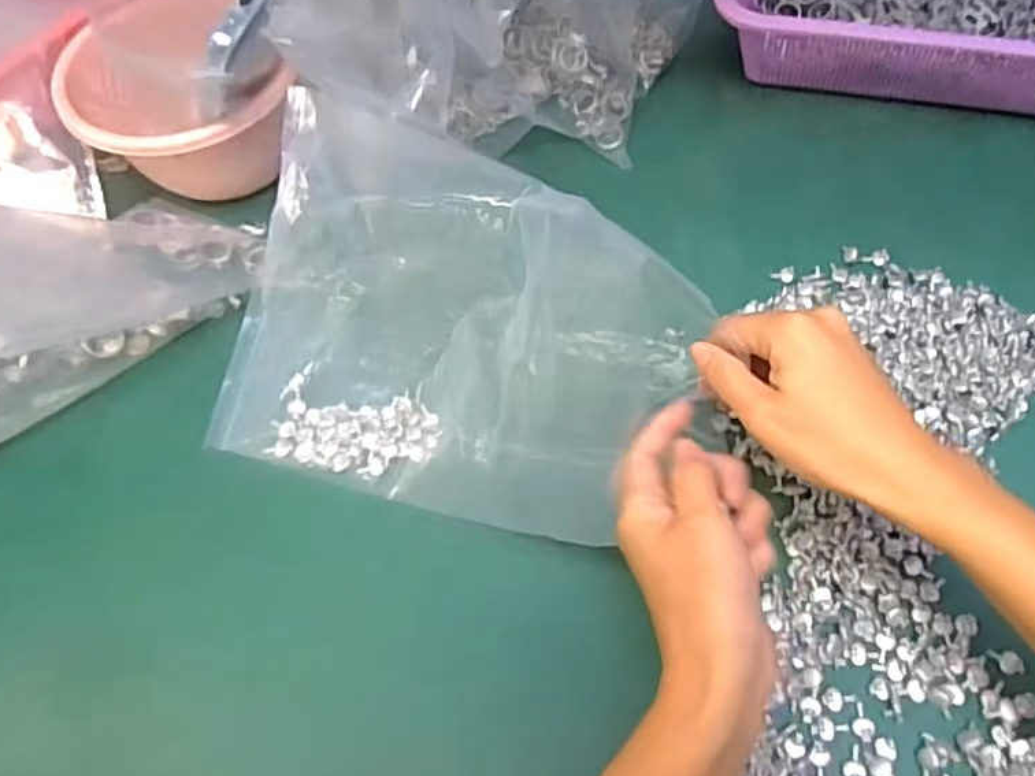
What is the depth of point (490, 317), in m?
0.385
